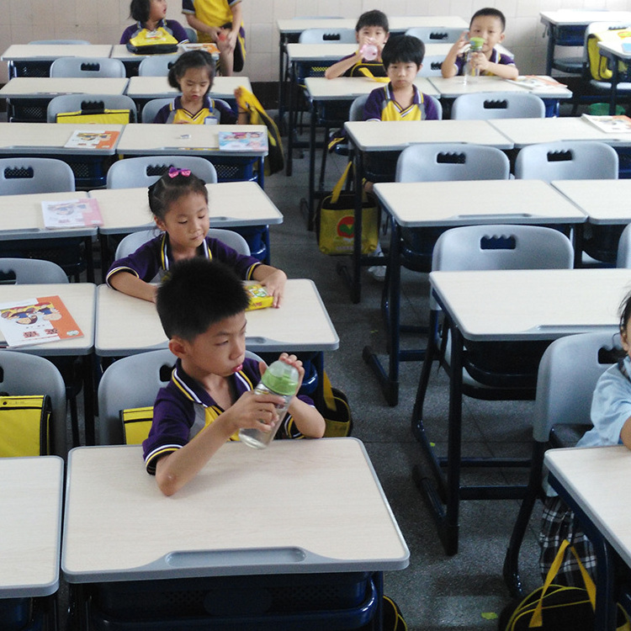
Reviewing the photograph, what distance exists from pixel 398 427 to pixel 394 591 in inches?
32.3

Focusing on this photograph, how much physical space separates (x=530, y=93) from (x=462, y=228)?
6.82 feet

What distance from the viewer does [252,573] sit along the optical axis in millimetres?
1453

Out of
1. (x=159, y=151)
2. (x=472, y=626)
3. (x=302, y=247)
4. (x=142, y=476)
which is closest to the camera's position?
(x=142, y=476)

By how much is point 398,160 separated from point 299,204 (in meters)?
1.79

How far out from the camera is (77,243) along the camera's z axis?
9.73ft

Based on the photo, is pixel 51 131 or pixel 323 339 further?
pixel 51 131

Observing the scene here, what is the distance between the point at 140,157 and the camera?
11.3 ft

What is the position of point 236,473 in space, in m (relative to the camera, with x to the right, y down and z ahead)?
(-0.14, 0.29, 1.68)

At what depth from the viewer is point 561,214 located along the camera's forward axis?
2.99m

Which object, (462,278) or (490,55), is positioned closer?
(462,278)

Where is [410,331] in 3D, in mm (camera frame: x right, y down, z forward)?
(373, 64, 3562)

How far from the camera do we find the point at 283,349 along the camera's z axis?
7.28ft

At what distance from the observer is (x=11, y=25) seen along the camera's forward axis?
7043 mm

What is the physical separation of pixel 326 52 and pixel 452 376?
3688 millimetres

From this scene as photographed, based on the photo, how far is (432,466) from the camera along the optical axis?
107 inches

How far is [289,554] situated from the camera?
1.48 m

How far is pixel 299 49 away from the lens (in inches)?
223

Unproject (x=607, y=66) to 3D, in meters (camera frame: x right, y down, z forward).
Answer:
(1.97, -1.68, 6.15)

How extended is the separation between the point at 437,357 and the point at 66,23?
5512mm

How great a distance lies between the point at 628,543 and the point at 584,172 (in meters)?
2.35

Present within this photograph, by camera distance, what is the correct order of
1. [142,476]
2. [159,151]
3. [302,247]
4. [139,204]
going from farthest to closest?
[302,247], [159,151], [139,204], [142,476]

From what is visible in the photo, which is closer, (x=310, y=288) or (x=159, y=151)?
(x=310, y=288)
